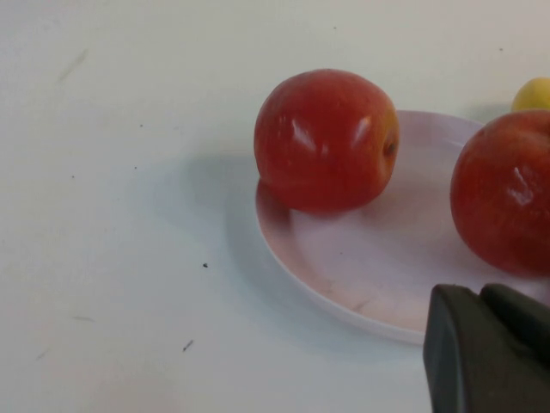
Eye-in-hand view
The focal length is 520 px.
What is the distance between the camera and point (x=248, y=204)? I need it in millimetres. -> About 315 millimetres from the camera.
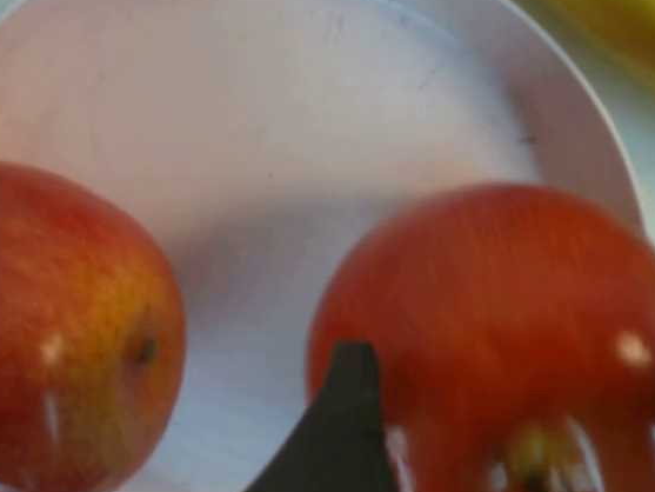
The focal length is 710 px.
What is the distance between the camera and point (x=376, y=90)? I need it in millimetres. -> About 177 millimetres from the camera.
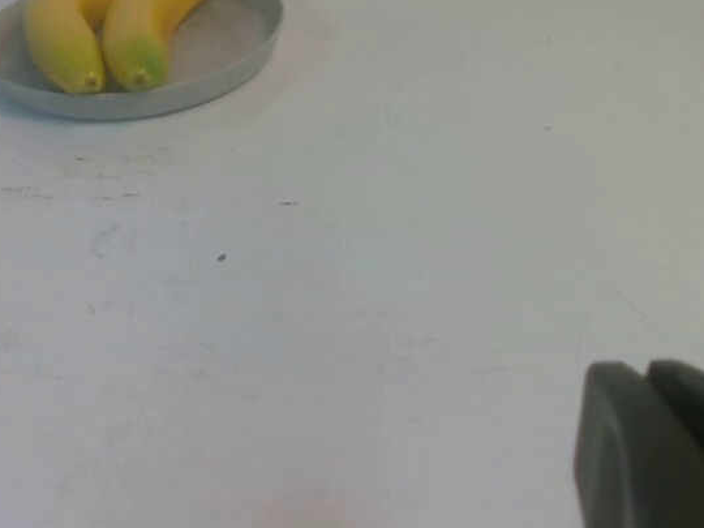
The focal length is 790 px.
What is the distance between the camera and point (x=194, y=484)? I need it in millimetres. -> About 256 millimetres from the camera.
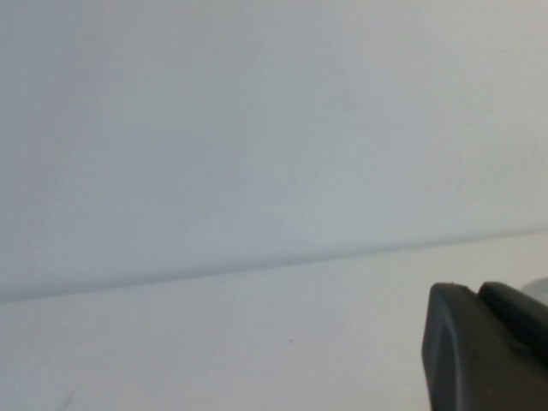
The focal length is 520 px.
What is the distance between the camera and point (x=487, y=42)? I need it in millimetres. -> About 685 millimetres from the camera.
